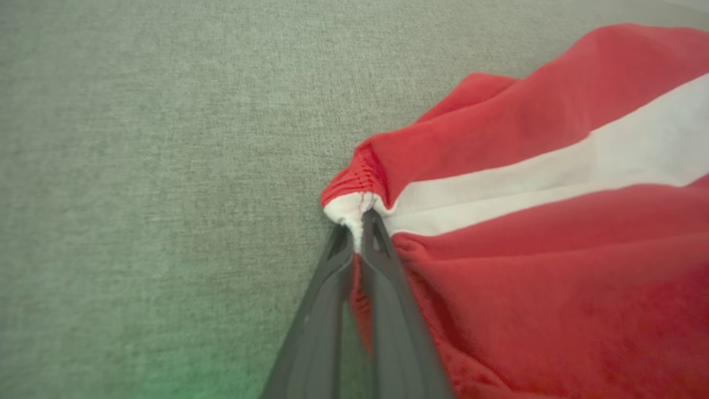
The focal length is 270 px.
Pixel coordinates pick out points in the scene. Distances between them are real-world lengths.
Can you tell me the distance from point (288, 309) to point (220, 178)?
0.050 meters

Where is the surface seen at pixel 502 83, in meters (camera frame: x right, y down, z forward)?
(0.069, -0.060, 0.123)

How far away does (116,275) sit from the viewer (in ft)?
0.253

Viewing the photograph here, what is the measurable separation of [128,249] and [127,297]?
0.014 meters

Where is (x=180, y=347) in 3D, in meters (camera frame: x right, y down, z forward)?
(-0.051, 0.040, 0.075)

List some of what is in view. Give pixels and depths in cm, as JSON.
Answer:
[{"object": "garment", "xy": [554, 167], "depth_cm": 11.6}]

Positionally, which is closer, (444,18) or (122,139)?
(122,139)

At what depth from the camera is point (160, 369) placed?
0.238ft

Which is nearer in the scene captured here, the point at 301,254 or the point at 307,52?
the point at 301,254

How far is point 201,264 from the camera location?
8.2 cm

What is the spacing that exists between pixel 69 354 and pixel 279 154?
0.086m

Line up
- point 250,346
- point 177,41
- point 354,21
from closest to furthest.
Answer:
point 250,346, point 177,41, point 354,21

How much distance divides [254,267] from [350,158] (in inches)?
2.03

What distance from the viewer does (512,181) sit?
4.42 inches

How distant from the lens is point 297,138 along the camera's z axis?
3.96 inches

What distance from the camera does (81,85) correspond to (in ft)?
0.308

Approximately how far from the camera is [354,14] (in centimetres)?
13.0

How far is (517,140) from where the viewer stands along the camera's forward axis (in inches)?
4.48
